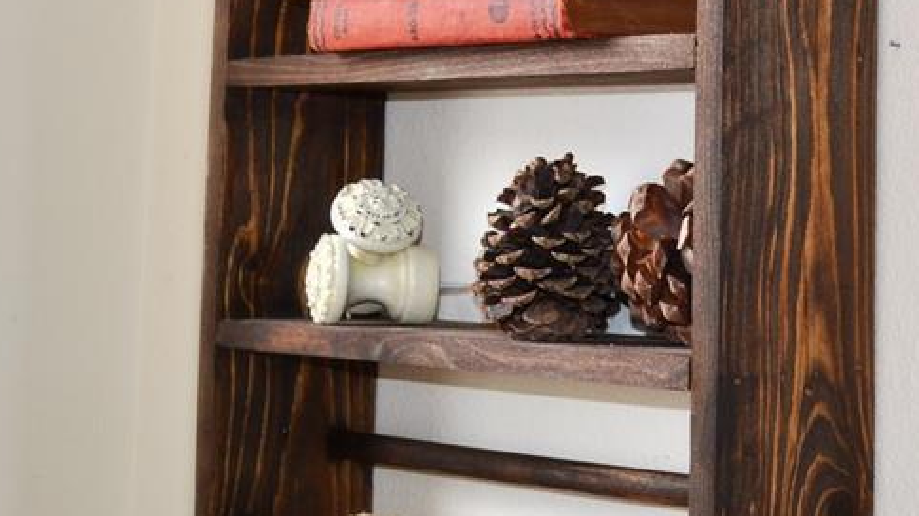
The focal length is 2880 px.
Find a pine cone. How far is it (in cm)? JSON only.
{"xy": [549, 255], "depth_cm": 135.0}
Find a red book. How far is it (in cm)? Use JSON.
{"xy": [494, 14], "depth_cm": 135.4}
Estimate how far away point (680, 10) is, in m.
1.37
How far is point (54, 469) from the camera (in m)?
1.63
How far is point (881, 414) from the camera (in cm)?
132.7
